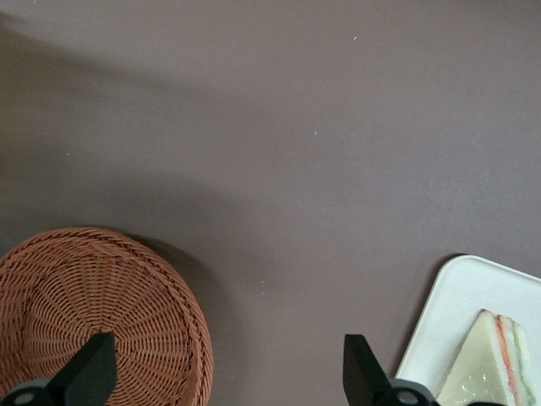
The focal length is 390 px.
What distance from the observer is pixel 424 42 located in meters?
0.432

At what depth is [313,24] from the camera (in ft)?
1.445

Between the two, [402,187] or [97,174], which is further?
[97,174]

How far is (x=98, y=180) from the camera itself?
469 mm

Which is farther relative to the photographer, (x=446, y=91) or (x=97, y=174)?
(x=97, y=174)

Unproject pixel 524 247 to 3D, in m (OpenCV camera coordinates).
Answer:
(0.282, 0.050, 0.433)

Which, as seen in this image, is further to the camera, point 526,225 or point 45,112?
point 45,112

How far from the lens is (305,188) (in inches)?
17.70

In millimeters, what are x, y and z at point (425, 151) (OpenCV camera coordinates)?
(172, -57, 437)

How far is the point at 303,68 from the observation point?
44.3 centimetres

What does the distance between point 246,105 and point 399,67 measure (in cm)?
17.5

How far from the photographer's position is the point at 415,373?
17.60 inches

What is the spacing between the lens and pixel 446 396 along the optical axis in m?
0.443

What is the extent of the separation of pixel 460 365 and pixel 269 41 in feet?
1.409

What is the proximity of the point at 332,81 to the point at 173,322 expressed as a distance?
335 millimetres

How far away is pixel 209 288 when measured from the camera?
464 millimetres

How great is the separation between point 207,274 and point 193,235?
5.0 centimetres

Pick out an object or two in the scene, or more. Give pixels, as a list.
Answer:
- basket (87, 332)
